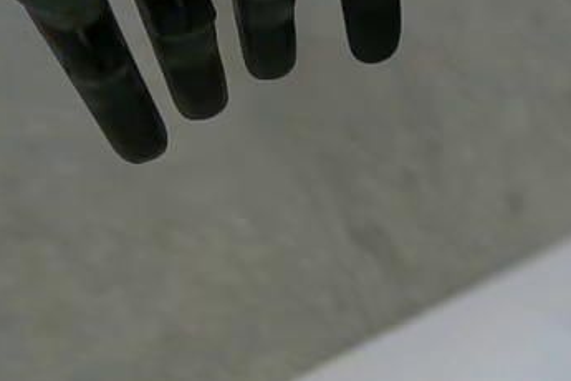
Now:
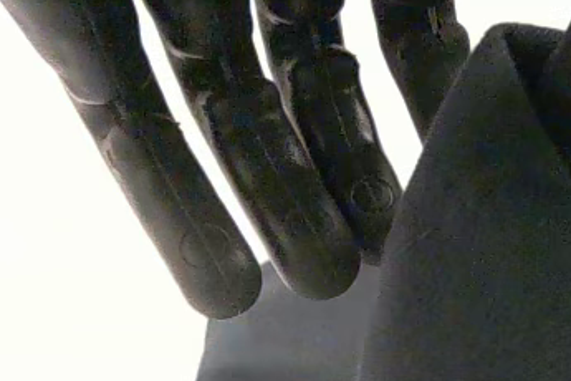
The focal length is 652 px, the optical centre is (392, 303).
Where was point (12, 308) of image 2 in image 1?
out of view
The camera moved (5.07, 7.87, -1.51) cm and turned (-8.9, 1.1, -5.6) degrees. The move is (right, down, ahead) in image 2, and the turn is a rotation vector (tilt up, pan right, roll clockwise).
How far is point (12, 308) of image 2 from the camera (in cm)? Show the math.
Same point in image 1: out of view, so can't triangulate
Estimated depth: about 63.6 cm
